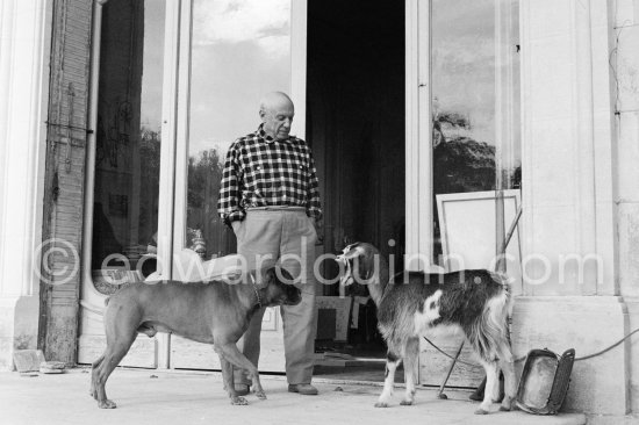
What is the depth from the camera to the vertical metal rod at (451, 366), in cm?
451.6
